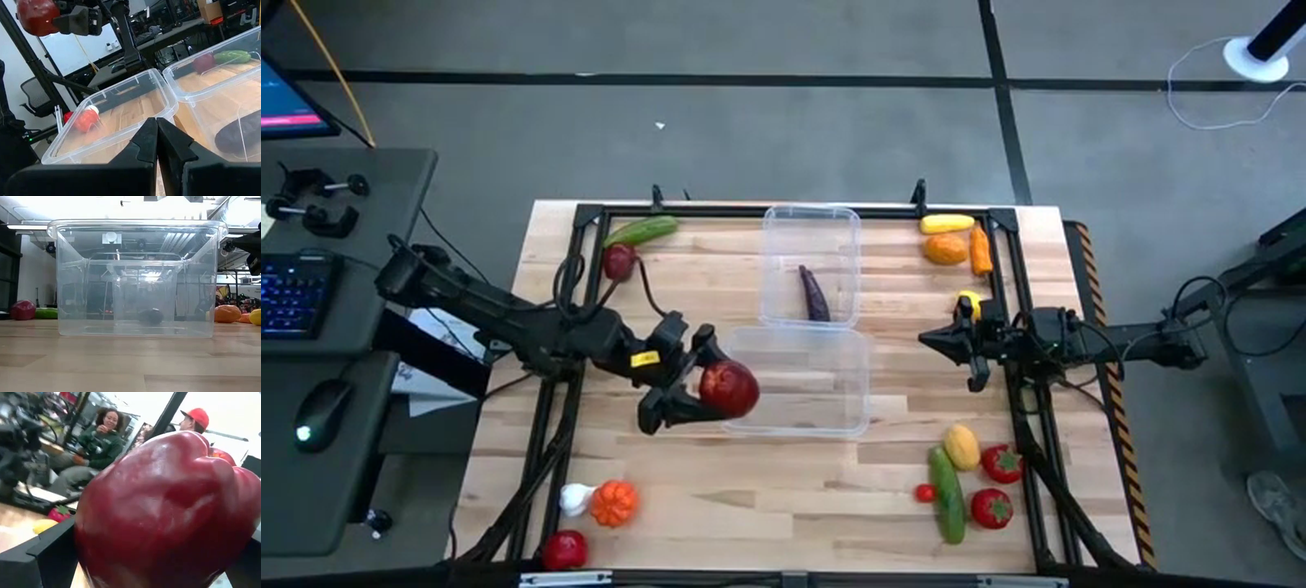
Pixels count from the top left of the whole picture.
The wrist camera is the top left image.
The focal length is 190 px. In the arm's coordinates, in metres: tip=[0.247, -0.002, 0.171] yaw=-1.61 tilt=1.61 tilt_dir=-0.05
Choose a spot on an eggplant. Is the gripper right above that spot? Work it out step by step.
Eggplant: pixel (254, 126)
Spot straight below the gripper: (179, 170)
Offset right in the image ≈ 0.099 m
Offset up in the image ≈ 0.114 m
Image right, in the arm's axes = (cos(yaw), sin(yaw)) = (cos(-1.61), sin(-1.61)) = (-0.039, -0.999)
Image up, in the arm's axes = (-sin(yaw), cos(yaw)) = (0.999, -0.039)
Move = offset right * image right + offset up * image up = 0.099 * (-0.039, -0.999) + 0.114 * (0.999, -0.039) = (0.110, -0.103) m
Goal = tip + move = (0.247, -0.002) + (0.110, -0.103) = (0.357, -0.105) m
Length of the move = sqrt(0.110^2 + (-0.103)^2) = 0.151 m
Lined up (within 0.02 m)? 0.151 >= 0.02, so no
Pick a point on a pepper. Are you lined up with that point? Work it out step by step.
Pepper: pixel (36, 12)
Spot straight below the gripper: (179, 170)
Offset right in the image ≈ -0.145 m
Offset up in the image ≈ 0.254 m
Image right, in the arm's axes = (cos(yaw), sin(yaw)) = (cos(-1.61), sin(-1.61)) = (-0.039, -0.999)
Image up, in the arm's axes = (-sin(yaw), cos(yaw)) = (0.999, -0.039)
Move = offset right * image right + offset up * image up = -0.145 * (-0.039, -0.999) + 0.254 * (0.999, -0.039) = (0.259, 0.135) m
Goal = tip + move = (0.247, -0.002) + (0.259, 0.135) = (0.506, 0.133) m
Length of the move = sqrt(0.259^2 + 0.135^2) = 0.292 m
Lined up (within 0.02 m)? 0.292 >= 0.02, so no
